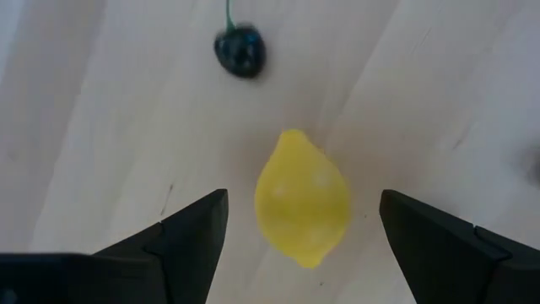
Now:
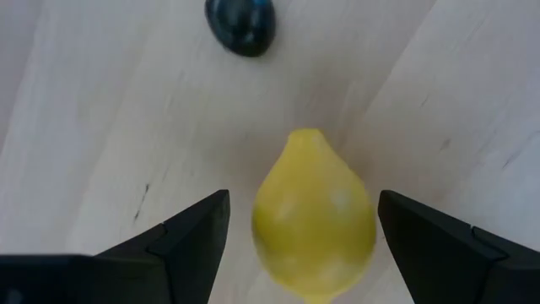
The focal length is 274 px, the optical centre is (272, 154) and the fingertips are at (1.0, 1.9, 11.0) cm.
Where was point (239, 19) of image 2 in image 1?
[238, 52]
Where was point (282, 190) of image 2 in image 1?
[274, 177]
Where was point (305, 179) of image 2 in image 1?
[292, 166]
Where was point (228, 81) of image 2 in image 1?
[232, 98]
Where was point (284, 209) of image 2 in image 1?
[276, 192]
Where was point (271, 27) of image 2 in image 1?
[262, 56]
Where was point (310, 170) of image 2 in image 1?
[295, 159]
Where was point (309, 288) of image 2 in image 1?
[299, 250]
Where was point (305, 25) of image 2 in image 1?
[290, 52]
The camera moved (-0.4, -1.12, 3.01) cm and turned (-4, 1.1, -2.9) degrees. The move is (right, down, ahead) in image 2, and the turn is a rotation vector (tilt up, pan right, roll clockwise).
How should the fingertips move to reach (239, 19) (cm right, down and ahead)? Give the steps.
Match in image 1: (238, 52)
Lens distortion: small
Without the rotation = (238, 52) rotated by (4, -1.1, 2.9) degrees = (237, 28)
Parallax in y = 28 - 19 = 9 px, too small to triangulate
Depth ≈ 9.6 cm
Right of the camera = (x - centre x) * depth / focal length = (239 - 272) * 9.6 / 274 = -1.2 cm
Down from the camera = (y - centre y) * depth / focal length = (19 - 154) * 9.6 / 274 = -4.7 cm
Offset = (right, down, depth) - fingertips = (-1.2, -4.7, 9.6) - (1.0, 1.9, 11.0) = (-2.2, -6.6, -1.4) cm
Would closing now pinch that exact spot? no
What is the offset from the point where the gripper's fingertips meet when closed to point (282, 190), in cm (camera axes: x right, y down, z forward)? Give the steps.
Match in image 1: (274, 177)
Lens distortion: small
Without the rotation = (274, 177) rotated by (4, -1.1, 2.9) degrees = (268, 158)
Parallax in y = 158 - 190 = -32 px
Pixels from centre = 158 - 154 = 4 px
Depth = (focal length * move down - pixels from centre * move ahead) / parallax = (274 * (-1.12) - 4 * 3.01) / (-32) = (-306.88 - 12.04) / (-32) = -318.92 / (-32) = 10.0 cm
Right of the camera = (x - centre x) * depth / focal length = (282 - 272) * 10.0 / 274 = 0.4 cm
Down from the camera = (y - centre y) * depth / focal length = (190 - 154) * 10.0 / 274 = 1.3 cm
Offset = (right, down, depth) - fingertips = (0.4, 1.3, 10.0) - (1.0, 1.9, 11.0) = (-0.6, -0.6, -1.0) cm
Would closing now pinch that exact spot? yes
